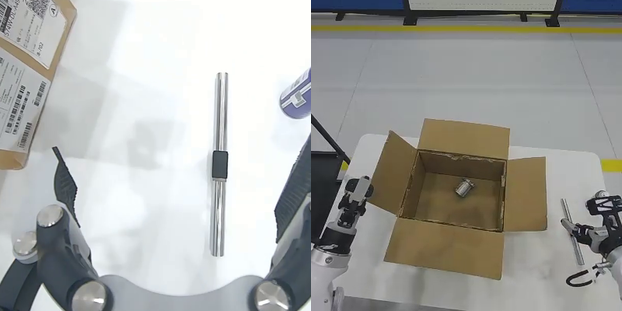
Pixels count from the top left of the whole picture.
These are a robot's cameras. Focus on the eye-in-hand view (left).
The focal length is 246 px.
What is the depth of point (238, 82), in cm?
32.7
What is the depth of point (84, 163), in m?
0.313
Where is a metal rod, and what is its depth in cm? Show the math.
Location: (219, 118)
Edge pixels: (216, 256), (223, 72)
Apparent size = √((223 − 216)² + (256 − 72)²) = 184 px
Physical size ≈ 22.5 cm
Distance from the camera = focal length × physical size ÷ apparent size = 246 × 22.5 ÷ 184 = 30.1 cm
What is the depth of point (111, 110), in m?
0.323
